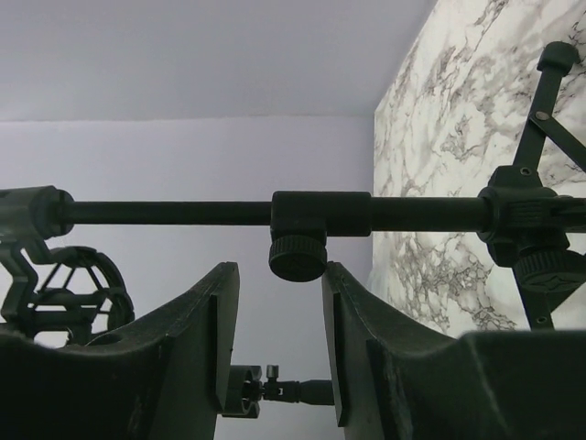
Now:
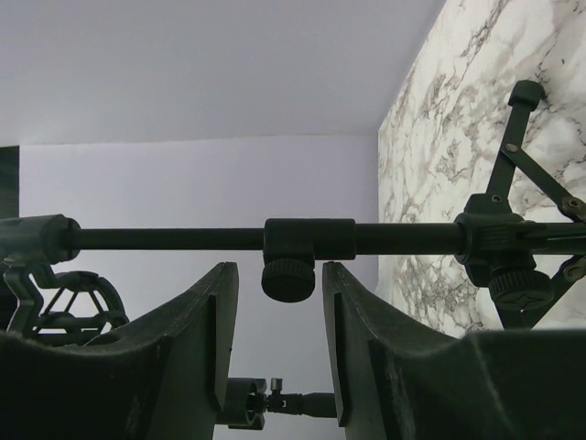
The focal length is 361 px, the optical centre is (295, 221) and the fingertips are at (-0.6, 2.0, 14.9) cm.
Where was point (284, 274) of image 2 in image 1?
[294, 252]
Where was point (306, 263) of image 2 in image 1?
[317, 240]
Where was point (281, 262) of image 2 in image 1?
[290, 239]
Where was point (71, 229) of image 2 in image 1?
[64, 202]
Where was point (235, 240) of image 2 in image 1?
[241, 214]
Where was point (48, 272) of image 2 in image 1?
[41, 247]
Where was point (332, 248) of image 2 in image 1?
[346, 224]
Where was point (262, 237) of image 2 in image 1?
[269, 212]
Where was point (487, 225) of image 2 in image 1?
[518, 199]
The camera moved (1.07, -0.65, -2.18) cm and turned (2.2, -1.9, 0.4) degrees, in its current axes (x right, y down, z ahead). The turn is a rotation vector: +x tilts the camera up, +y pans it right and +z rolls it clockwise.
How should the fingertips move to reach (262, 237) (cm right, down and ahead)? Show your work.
In image 1: (269, 212)
Lens distortion: small
Corrected for the turn = (269, 212) rotated by (-2.2, 1.9, -0.4) degrees = (281, 226)
Shift in x = 281 - 262 = 19 px
Pixels from centre = 281 - 295 = -14 px
Depth = (focal length × move right - pixels from centre × move ahead) / shift = (361 × 1.07 - (-14) × (-2.18)) / 19 = (386.27 - 30.52) / 19 = 355.75 / 19 = 18.7 cm
Right of the camera = (x - centre x) × depth / focal length = (262 - 295) × 18.7 / 361 = -1.7 cm
Down from the camera = (y - centre y) × depth / focal length = (237 - 221) × 18.7 / 361 = 0.8 cm
Offset = (right, down, depth) - fingertips = (-1.7, 0.8, 18.7) - (-0.6, 2.0, 14.9) = (-1.1, -1.2, 3.8) cm
Between the fingers? no
